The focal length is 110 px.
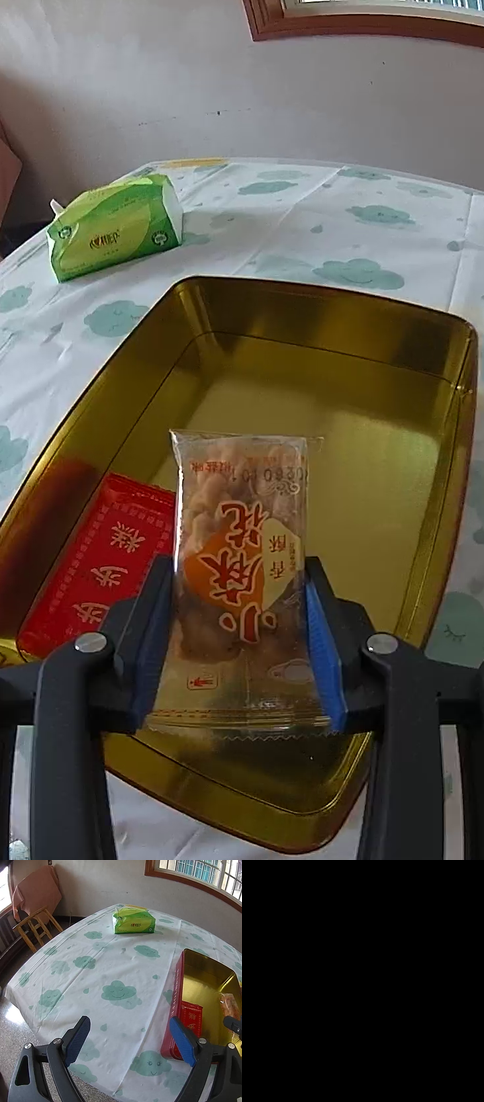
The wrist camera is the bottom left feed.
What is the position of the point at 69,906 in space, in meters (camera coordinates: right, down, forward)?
(-0.910, -1.295, 1.536)

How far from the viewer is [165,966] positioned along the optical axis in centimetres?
26.4

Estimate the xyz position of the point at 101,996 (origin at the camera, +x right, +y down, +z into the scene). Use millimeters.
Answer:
(-37, 29, 218)

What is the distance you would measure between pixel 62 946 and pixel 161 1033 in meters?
0.36

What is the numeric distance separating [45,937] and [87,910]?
830 mm

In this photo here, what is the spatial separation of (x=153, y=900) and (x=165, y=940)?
3.239 feet

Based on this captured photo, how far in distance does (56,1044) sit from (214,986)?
13.22 inches

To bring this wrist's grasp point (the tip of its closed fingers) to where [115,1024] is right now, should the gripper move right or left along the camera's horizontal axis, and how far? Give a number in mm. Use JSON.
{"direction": "left", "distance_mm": 20}

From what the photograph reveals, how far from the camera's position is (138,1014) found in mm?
195

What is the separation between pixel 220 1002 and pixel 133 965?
242 mm

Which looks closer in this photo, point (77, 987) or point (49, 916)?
point (77, 987)

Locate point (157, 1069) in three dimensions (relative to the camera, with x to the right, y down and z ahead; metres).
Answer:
(0.055, 0.139, 0.135)

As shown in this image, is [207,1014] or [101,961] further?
[101,961]

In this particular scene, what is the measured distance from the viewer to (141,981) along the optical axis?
237 millimetres

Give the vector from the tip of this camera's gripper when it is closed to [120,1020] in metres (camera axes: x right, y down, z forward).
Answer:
(-0.012, 0.026, 0.060)

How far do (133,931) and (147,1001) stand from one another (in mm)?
238

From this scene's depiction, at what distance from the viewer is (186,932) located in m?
0.39

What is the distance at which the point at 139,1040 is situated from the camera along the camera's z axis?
0.17m

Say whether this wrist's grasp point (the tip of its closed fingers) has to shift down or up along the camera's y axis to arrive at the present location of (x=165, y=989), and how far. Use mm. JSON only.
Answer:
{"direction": "up", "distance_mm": 24}

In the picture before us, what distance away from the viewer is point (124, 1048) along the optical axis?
0.16m

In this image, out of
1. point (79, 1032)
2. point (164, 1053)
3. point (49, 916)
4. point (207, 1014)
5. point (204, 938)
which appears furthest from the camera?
point (49, 916)

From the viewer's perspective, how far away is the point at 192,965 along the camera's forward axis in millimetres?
252

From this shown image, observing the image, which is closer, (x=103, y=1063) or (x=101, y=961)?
(x=103, y=1063)

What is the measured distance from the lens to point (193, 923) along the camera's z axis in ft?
2.96

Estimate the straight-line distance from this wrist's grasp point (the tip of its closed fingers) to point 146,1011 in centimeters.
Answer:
7.9

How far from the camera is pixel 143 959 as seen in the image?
0.28 metres

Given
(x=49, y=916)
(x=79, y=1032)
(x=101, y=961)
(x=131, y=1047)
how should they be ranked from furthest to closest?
1. (x=49, y=916)
2. (x=101, y=961)
3. (x=131, y=1047)
4. (x=79, y=1032)
